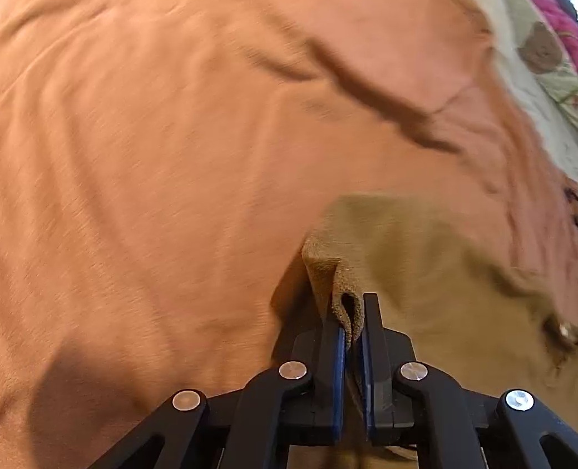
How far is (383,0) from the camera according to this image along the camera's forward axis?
317mm

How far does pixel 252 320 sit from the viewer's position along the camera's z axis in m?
0.152

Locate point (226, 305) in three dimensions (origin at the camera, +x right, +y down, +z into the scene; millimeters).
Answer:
(-28, 31, 148)

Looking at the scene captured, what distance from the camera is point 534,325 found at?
10.88 inches

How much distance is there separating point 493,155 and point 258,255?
32.4cm

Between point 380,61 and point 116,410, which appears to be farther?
point 380,61

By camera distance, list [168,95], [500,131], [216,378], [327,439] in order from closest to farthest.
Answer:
[327,439] < [216,378] < [168,95] < [500,131]

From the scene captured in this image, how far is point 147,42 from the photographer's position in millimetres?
161

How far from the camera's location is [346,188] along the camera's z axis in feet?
0.677

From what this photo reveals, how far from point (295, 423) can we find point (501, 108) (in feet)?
1.679

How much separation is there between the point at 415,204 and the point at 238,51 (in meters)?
0.152

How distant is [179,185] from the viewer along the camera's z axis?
153 millimetres

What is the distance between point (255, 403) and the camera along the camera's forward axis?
0.069 metres

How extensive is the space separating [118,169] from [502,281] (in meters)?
0.293

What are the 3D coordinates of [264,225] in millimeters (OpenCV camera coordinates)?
(-12, -4, 170)

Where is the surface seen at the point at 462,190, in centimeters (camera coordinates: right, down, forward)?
(15.4, -3.8, 27.7)

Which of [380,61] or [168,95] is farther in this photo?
[380,61]

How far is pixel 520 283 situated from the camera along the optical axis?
0.857 ft

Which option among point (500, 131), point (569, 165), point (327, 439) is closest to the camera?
point (327, 439)

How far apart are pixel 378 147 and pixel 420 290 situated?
0.104m

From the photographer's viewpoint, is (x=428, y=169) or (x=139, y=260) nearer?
(x=139, y=260)

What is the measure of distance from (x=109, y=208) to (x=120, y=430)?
0.091 metres

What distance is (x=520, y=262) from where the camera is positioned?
30.0 centimetres
